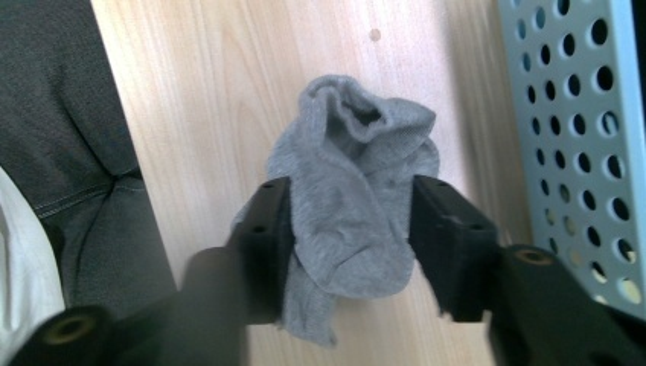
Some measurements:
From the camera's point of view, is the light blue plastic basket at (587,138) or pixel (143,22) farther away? Pixel (143,22).
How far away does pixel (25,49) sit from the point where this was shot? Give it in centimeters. 25.7 cm.
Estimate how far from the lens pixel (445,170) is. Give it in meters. 0.185 m.
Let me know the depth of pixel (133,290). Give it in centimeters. 29.6 cm.
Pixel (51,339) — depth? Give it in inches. 2.0 in.
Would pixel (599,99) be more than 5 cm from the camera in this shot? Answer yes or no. Yes.
